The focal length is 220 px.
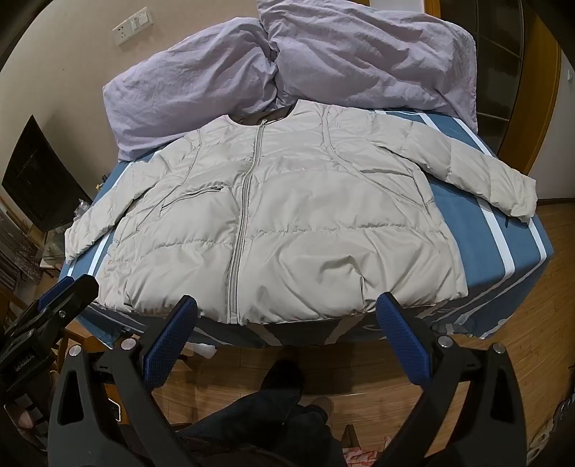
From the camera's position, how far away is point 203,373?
2.896 ft

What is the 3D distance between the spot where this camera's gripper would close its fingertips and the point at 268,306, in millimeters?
95

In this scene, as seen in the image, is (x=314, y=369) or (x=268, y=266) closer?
(x=268, y=266)

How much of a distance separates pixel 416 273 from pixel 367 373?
0.801 m

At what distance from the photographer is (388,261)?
0.212 meters

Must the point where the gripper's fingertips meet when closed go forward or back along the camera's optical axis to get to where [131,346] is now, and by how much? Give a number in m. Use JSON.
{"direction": "back", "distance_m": 0.070}

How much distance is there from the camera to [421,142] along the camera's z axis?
1.083 feet

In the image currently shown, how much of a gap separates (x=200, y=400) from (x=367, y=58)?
1.463m

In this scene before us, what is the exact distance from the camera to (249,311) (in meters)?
0.218

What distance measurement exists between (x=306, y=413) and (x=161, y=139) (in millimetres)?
894

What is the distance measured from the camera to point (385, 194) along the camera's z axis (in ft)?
0.881

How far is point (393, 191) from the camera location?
0.911ft

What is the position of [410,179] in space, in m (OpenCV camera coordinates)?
(0.185, -0.081, 0.289)

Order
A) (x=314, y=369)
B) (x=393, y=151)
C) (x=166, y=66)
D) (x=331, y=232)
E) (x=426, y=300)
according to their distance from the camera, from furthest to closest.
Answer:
1. (x=314, y=369)
2. (x=166, y=66)
3. (x=393, y=151)
4. (x=331, y=232)
5. (x=426, y=300)

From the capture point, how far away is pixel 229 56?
443 millimetres

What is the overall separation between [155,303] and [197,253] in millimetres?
83

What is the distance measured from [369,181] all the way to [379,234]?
0.091 m

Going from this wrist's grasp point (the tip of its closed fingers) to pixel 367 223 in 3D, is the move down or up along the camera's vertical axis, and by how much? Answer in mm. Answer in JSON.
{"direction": "up", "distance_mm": 48}

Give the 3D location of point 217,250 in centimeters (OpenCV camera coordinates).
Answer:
(-8.6, 2.1, 26.2)

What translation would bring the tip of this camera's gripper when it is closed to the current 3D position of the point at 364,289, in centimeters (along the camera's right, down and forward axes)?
(7.5, 1.9, 7.6)

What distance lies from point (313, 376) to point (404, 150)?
887 millimetres

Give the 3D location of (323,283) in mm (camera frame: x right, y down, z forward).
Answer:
(36, 50, 211)

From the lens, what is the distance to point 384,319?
3.66 inches

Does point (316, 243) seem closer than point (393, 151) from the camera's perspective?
Yes

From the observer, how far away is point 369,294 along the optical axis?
201 millimetres

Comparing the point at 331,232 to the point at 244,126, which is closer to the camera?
the point at 331,232

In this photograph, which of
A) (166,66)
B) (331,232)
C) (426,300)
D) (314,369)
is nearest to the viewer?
(426,300)
